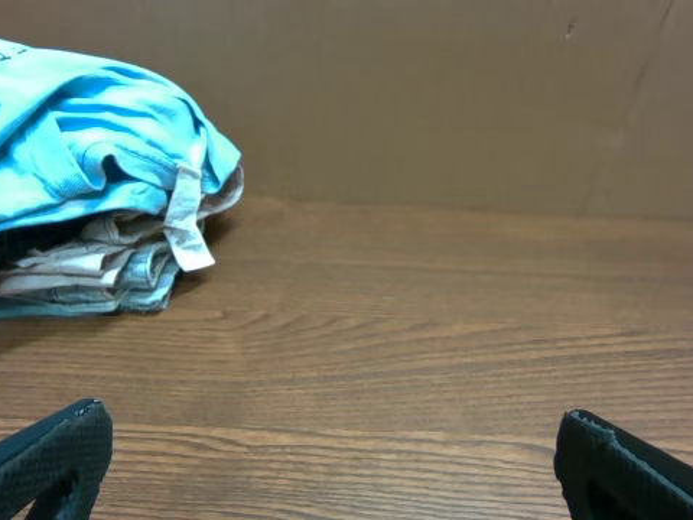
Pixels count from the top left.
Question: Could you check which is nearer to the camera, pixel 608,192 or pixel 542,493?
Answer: pixel 542,493

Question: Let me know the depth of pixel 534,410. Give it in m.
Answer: roughly 0.329 metres

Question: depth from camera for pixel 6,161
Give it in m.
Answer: roughly 0.290 metres

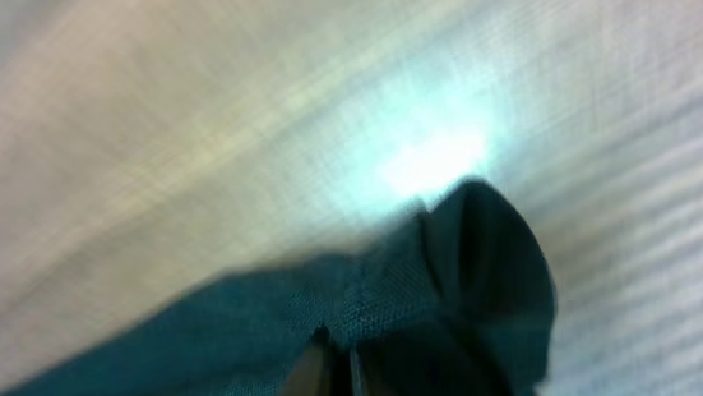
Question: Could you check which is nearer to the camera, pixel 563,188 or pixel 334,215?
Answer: pixel 563,188

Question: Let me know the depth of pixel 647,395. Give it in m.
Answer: roughly 0.172 metres

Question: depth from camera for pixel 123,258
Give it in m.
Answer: roughly 0.254 metres

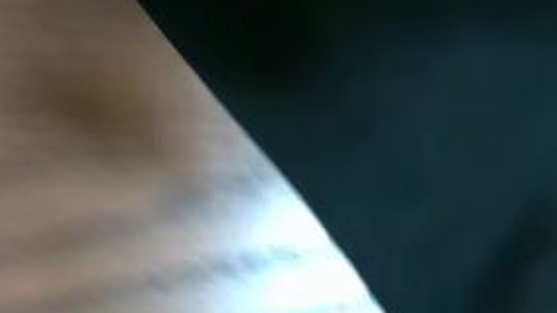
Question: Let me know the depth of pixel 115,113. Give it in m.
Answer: roughly 0.129 metres

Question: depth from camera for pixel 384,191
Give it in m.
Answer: roughly 0.131 metres

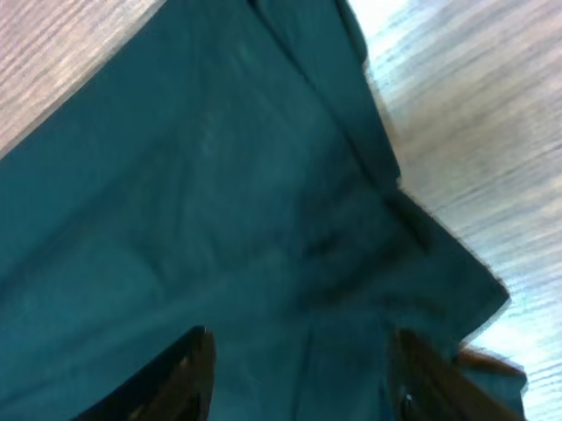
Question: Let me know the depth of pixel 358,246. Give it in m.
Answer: roughly 0.177 metres

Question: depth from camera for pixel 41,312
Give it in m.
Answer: roughly 0.237 metres

